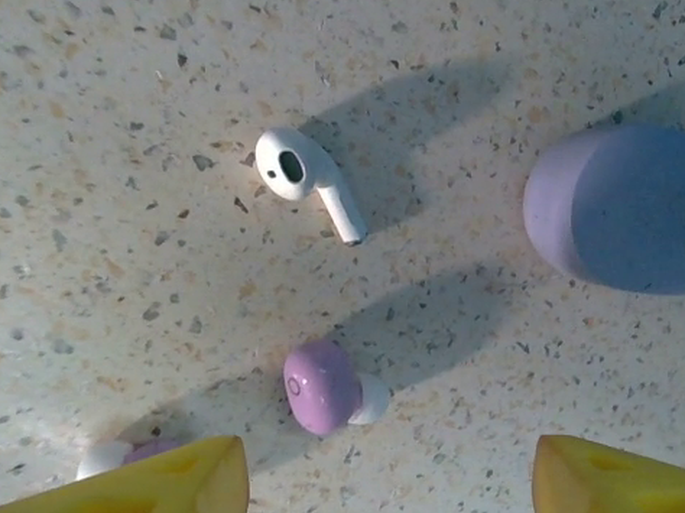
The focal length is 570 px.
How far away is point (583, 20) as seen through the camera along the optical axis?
143 mm

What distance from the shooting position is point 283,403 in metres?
0.14

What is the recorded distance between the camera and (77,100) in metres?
0.12

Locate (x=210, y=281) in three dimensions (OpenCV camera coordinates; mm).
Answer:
(-29, 5, 128)

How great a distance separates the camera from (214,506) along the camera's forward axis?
79 millimetres

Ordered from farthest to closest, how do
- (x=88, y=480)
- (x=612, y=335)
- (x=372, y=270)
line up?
(x=612, y=335) > (x=372, y=270) > (x=88, y=480)

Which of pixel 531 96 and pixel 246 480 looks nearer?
pixel 246 480

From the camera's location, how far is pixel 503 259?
0.15 m

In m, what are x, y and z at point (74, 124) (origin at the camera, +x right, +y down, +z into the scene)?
(-0.053, -0.026, 0.115)

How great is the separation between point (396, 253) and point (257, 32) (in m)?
0.06

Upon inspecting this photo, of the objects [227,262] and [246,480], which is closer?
[246,480]

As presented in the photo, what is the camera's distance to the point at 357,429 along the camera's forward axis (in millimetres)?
144

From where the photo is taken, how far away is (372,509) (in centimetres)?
14.9

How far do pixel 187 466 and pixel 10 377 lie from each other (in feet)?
0.20

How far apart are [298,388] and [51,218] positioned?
0.06 metres

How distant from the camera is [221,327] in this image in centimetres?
13.0

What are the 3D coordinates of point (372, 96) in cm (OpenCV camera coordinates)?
(0.7, -3.7, 13.1)

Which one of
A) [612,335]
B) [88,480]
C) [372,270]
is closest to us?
[88,480]

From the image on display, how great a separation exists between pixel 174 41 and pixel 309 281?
59 mm

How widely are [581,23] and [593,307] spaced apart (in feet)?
0.26

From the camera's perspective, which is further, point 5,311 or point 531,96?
point 531,96

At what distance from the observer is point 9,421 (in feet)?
0.40
